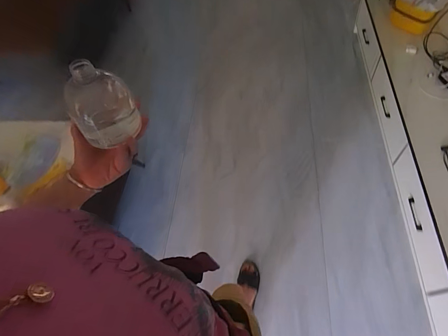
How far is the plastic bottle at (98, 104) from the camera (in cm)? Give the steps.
Edges: (102, 69), (102, 149)
Physical size ≈ 11.3 cm
Apparent size = 149 − 69 = 80 px
Focal length ≈ 290 px
Depth = focal length × physical size / apparent size = 290 × 11.3 / 80 = 41.0 cm
